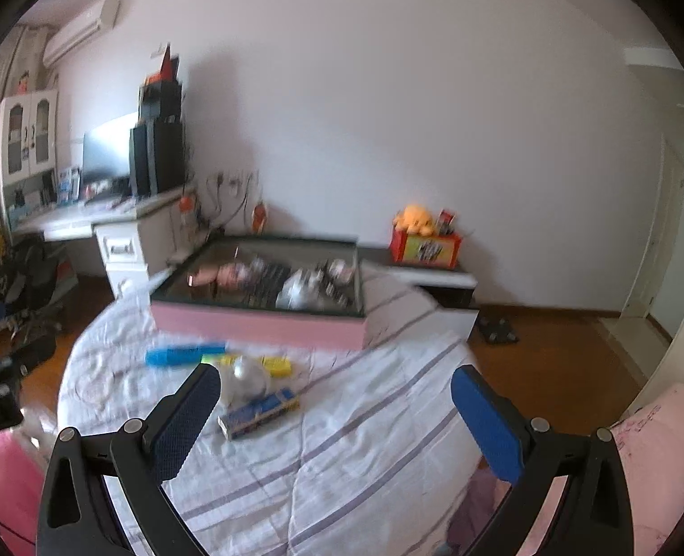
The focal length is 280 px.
| the spot at (479,280) depth estimate (meters) | 1.59 |
| the spot at (301,200) depth estimate (meters) | 1.38 |
| the spot at (330,429) depth estimate (meters) | 0.22 |
| the spot at (375,523) depth estimate (meters) | 0.14 |
| the spot at (281,175) depth estimate (meters) | 1.31 |
| the spot at (542,333) depth estimate (meters) | 1.52 |
| 3D distance between the spot at (479,280) and the spot at (281,175) (meters) | 1.32 |
| estimated depth of the spot at (227,121) (meters) | 1.17 |
